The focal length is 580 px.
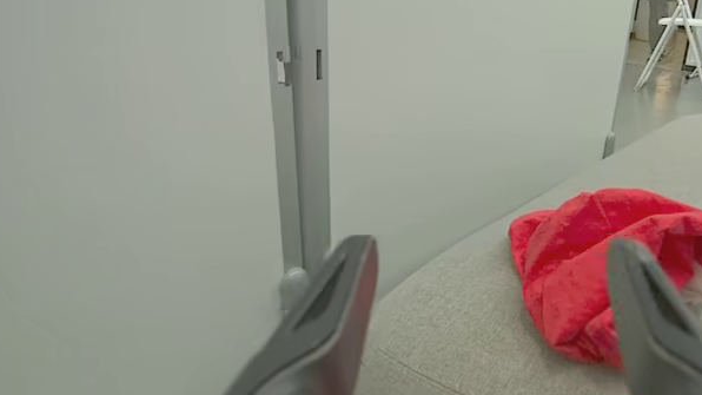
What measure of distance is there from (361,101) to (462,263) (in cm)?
31.0

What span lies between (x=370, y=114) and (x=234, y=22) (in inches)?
8.75

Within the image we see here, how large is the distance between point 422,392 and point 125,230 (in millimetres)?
329

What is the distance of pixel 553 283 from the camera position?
0.380 meters

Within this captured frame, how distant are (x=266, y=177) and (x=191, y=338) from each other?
194mm

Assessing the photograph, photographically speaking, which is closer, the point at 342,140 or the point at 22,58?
the point at 22,58

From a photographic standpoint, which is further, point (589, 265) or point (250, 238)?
point (250, 238)

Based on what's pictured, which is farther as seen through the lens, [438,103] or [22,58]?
[438,103]

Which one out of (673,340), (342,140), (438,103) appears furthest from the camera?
(438,103)

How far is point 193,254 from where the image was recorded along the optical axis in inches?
25.22

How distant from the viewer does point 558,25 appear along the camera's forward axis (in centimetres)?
104.5

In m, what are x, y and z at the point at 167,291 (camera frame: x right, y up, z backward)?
(-0.182, -0.096, -0.630)

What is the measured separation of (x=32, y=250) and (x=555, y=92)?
92.3cm

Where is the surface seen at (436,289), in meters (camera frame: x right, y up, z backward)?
(0.072, -0.077, -0.481)

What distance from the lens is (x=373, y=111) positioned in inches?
30.48

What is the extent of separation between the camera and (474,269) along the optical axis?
0.495 metres

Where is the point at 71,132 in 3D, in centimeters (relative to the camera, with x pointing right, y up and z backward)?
(-22.6, 5.3, -52.9)

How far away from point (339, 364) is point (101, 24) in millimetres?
508

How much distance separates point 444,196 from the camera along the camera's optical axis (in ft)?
3.084

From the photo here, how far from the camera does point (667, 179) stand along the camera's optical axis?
664mm

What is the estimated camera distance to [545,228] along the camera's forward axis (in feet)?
1.345

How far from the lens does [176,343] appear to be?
65.4 centimetres

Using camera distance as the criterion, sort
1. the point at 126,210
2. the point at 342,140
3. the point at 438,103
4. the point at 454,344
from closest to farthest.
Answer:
the point at 454,344
the point at 126,210
the point at 342,140
the point at 438,103
